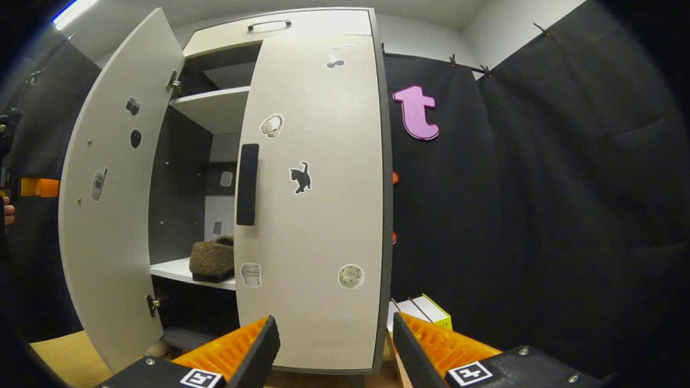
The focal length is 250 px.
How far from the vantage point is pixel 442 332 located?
107mm

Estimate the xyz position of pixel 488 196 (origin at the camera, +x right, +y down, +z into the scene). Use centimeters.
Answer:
(62.2, 0.7, 92.2)

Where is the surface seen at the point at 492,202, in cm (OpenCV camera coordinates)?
(64.0, 3.6, 91.7)

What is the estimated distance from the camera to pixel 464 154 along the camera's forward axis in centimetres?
95.9

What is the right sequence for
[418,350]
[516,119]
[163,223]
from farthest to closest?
[516,119], [163,223], [418,350]

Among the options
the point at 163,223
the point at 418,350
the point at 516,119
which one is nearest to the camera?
the point at 418,350

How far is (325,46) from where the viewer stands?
0.443 m

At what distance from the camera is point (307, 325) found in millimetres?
377

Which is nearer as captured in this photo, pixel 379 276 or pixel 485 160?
pixel 379 276

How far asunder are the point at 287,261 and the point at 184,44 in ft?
2.544

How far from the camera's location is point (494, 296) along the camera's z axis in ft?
2.719

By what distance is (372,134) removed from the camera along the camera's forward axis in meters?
0.413

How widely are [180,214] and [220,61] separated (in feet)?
1.746

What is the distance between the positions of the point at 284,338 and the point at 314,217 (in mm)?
273

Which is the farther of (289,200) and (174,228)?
(174,228)

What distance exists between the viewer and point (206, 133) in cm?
74.2

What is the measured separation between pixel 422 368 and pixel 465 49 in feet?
6.377

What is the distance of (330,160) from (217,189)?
564 mm

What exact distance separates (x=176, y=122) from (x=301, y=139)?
1.464 feet

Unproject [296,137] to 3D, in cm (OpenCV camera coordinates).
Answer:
(-8.4, -11.4, 41.3)

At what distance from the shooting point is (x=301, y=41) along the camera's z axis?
448 millimetres

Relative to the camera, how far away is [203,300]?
0.605 metres

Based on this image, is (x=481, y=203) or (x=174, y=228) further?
(x=481, y=203)
